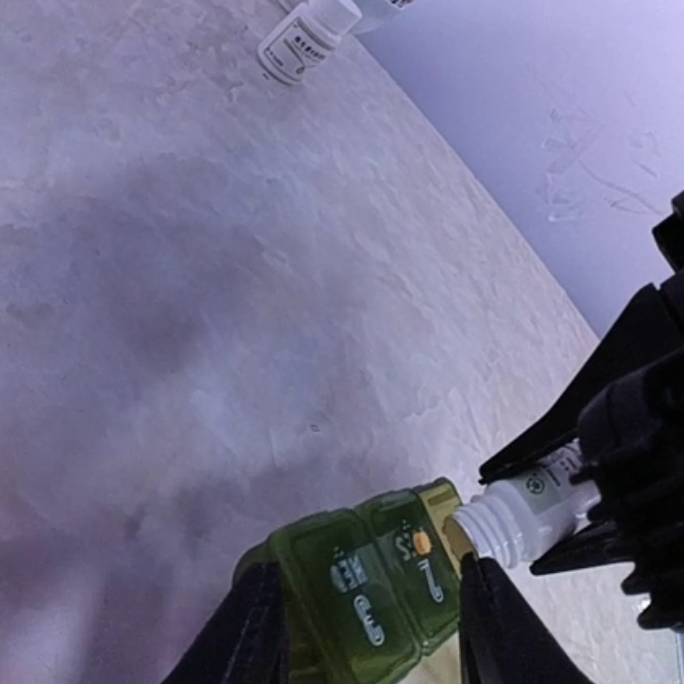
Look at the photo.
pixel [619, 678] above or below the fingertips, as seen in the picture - Below
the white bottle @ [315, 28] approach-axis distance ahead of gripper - 26.9 centimetres
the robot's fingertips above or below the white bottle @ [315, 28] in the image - Below
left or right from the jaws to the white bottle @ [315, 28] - Left
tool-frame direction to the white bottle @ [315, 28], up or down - Up
